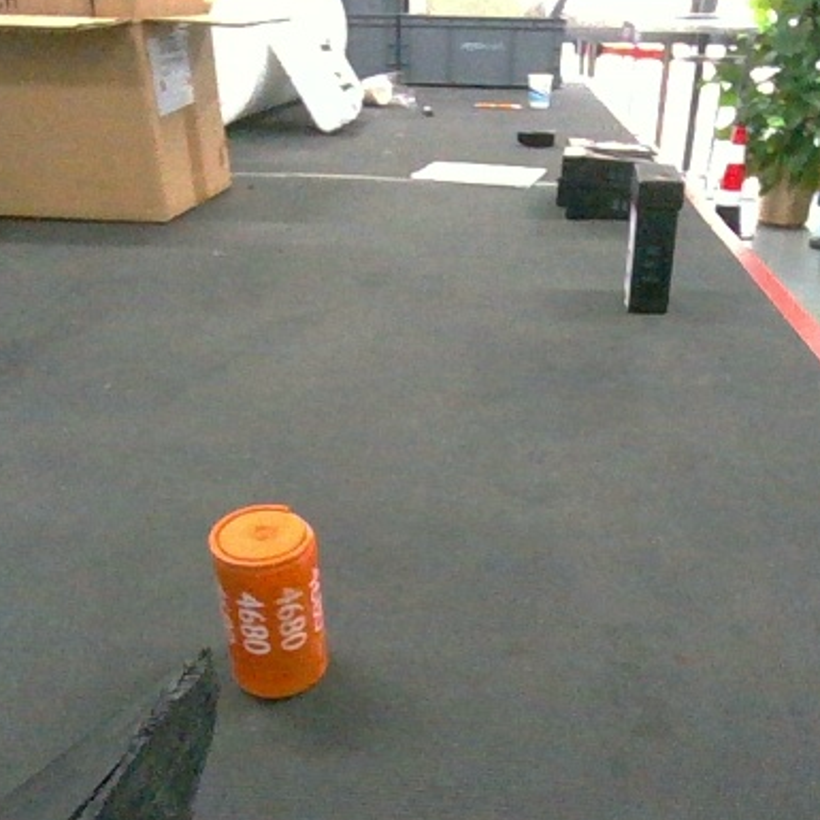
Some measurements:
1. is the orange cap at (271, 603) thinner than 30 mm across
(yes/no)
no
